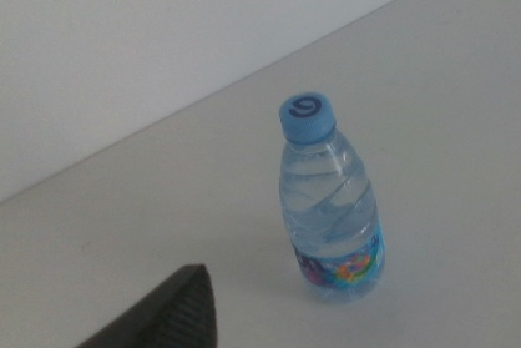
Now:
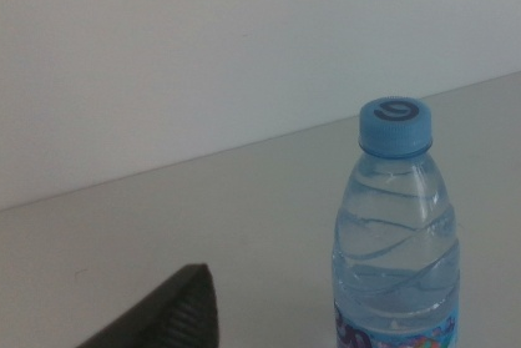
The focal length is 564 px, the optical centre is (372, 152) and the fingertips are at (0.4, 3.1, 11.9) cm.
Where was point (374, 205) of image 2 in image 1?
[303, 175]
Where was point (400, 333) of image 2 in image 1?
[340, 255]
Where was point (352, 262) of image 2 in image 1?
[296, 216]
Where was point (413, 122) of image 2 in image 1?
[319, 115]
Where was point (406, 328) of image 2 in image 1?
[343, 251]
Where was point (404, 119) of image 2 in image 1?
[312, 114]
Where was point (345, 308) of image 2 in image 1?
[299, 246]
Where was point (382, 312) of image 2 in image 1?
[324, 244]
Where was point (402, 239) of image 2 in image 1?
[329, 194]
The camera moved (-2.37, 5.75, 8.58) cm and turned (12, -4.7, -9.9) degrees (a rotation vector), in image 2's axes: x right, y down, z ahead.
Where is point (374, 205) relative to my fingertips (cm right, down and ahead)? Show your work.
In image 1: (303, 175)
Lens distortion: small
Without the rotation = (303, 175) rotated by (-12, 4.7, 9.9) degrees = (335, 286)
Parallax in y = 286 - 205 = 81 px
Pixels from centre = 286 - 152 = 134 px
Depth = (focal length · move down - pixels from centre · move ahead) / parallax = (564 · 5.75 - 134 · 8.58) / 81 = (3243 - 1149.72) / 81 = 2093.28 / 81 = 25.8 cm
Right of the camera = (x - centre x) · depth / focal length = (374 - 372) · 25.8 / 564 = 0.1 cm
Down from the camera = (y - centre y) · depth / focal length = (205 - 152) · 25.8 / 564 = 2.4 cm
Offset = (right, down, depth) - fingertips = (0.1, 2.4, 25.8) - (0.4, 3.1, 11.9) = (-0.3, -0.7, 13.9) cm
Would closing now pinch that exact spot? no
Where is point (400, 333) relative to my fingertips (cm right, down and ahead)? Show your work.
In image 1: (340, 255)
Lens distortion: small
Without the rotation = (340, 255) rotated by (-12, 4.7, 9.9) degrees = (357, 379)
Parallax in y = 379 - 333 = 46 px
Pixels from centre = 379 - 152 = 227 px
Depth = (focal length · move down - pixels from centre · move ahead) / parallax = (564 · 5.75 - 227 · 8.58) / 46 = (3243 - 1947.66) / 46 = 1295.34 / 46 = 28.2 cm
Right of the camera = (x - centre x) · depth / focal length = (400 - 372) · 28.2 / 564 = 1.4 cm
Down from the camera = (y - centre y) · depth / focal length = (333 - 152) · 28.2 / 564 = 9.0 cm
Offset = (right, down, depth) - fingertips = (1.4, 9.0, 28.2) - (0.4, 3.1, 11.9) = (1.0, 5.9, 16.3) cm
Would closing now pinch that exact spot? no
